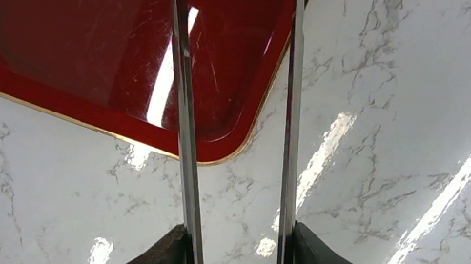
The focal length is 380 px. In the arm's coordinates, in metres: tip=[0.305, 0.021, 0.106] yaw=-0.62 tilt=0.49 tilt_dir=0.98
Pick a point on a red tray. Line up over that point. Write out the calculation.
Red tray: pixel (64, 35)
Where the gripper would land: (241, 157)
Gap right in the image: about -0.098 m
Gap up in the image: about 0.072 m
Image right, in the arm's axes = (cos(yaw), sin(yaw)) = (cos(-0.62), sin(-0.62)) = (0.814, -0.581)
Image up, in the arm's axes = (-sin(yaw), cos(yaw)) = (0.581, 0.814)
Move = gap right * image right + gap up * image up = -0.098 * (0.814, -0.581) + 0.072 * (0.581, 0.814) = (-0.038, 0.116) m
Target = tip + move = (0.305, 0.021) + (-0.038, 0.116) = (0.267, 0.137) m
Length of the move = sqrt((-0.038)^2 + 0.116^2) = 0.122 m
Lined up to begin with (within 0.02 m)? 0.122 >= 0.02, so no
